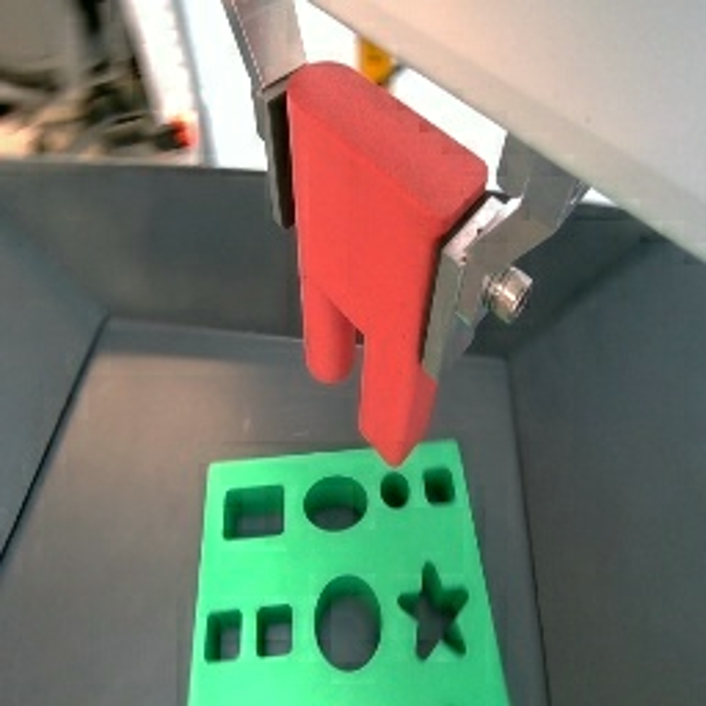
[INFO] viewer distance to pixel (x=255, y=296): 49.1 cm.
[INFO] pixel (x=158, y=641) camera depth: 36.9 cm.
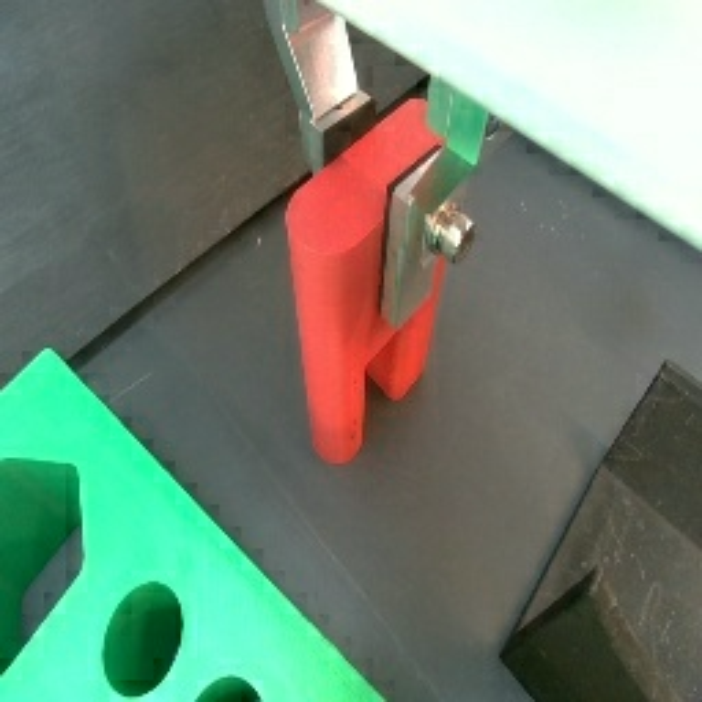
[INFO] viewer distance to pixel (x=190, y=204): 24.1 cm.
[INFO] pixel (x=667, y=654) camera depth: 15.1 cm.
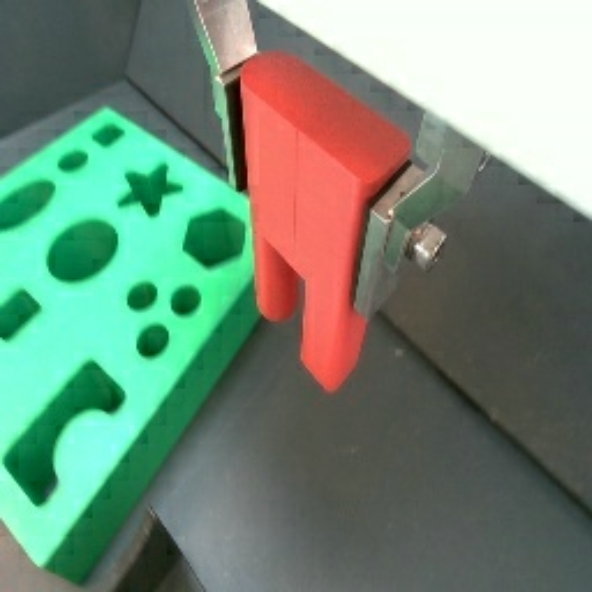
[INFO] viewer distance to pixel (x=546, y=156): 6.2 cm.
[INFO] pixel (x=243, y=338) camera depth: 30.1 cm.
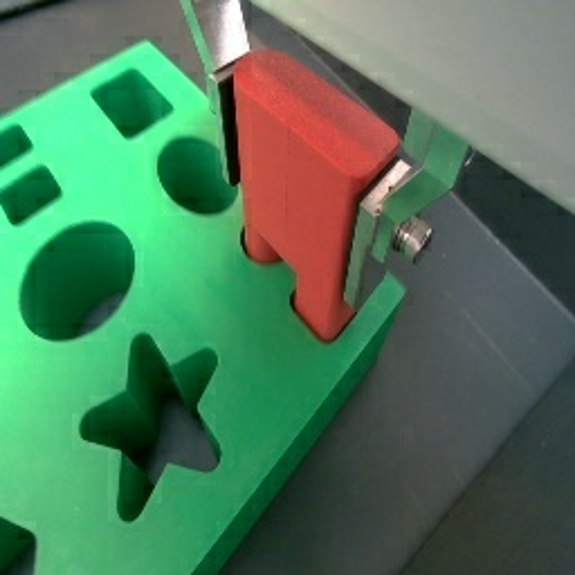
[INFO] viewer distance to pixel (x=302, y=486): 17.6 cm.
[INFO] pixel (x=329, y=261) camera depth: 12.9 cm.
